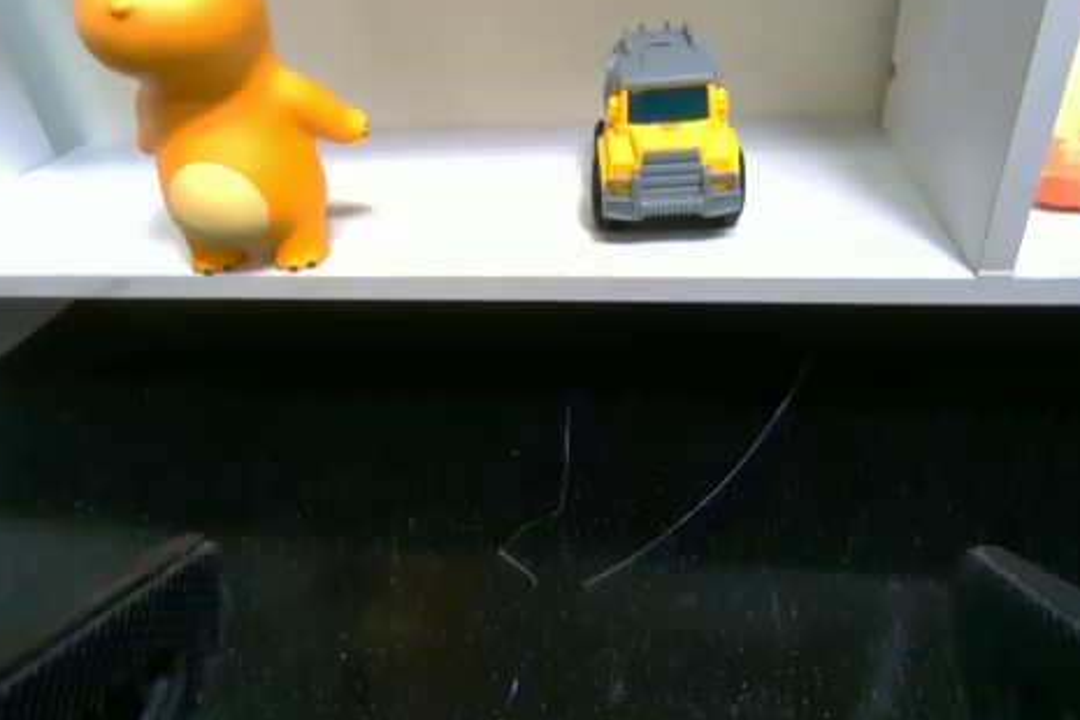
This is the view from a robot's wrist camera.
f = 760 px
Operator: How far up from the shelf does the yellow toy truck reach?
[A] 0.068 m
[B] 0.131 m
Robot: [A]
